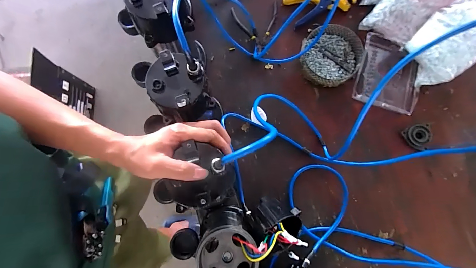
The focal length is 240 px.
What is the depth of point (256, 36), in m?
0.582
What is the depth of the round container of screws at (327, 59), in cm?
57.2
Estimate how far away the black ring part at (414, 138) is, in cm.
54.9
